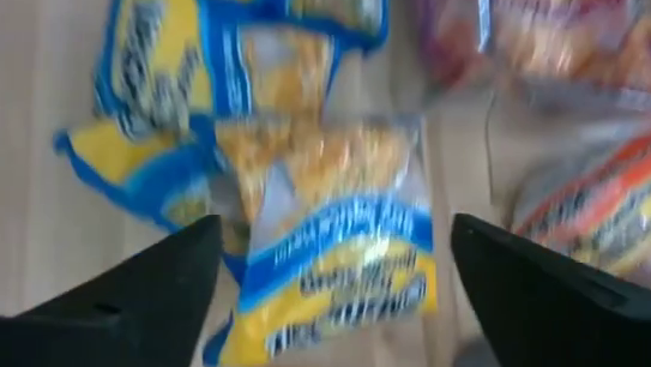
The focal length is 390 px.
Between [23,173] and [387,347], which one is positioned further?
[387,347]

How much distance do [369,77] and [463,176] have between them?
8.7cm

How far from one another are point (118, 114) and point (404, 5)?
18.8 centimetres

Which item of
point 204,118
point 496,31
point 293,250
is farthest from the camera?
point 496,31

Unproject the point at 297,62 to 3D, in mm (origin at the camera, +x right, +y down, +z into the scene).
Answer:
(-14, -61, 198)

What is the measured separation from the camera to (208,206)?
18.0 cm

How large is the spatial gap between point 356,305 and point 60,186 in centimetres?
15.5

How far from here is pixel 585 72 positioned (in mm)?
232

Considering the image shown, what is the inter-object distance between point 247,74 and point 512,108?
18.5cm

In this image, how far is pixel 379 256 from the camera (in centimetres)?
16.7

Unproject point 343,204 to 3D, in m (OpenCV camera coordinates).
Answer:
(0.007, 0.009, 0.165)

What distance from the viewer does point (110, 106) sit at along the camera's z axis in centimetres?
17.8

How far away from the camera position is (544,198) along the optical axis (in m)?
0.235

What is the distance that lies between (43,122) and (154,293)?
0.175 meters

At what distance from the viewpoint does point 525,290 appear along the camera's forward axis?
0.267 feet

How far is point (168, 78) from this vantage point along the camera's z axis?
0.175m

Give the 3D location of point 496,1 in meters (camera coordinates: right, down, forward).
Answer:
(0.099, -0.105, 0.225)

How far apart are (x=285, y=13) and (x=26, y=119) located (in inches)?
5.67

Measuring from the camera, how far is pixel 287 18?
0.212 m

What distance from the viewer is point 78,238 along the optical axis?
0.190 meters

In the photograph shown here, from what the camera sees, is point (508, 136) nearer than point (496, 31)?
No

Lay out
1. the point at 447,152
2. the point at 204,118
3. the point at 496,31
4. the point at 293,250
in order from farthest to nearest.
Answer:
the point at 447,152, the point at 496,31, the point at 204,118, the point at 293,250
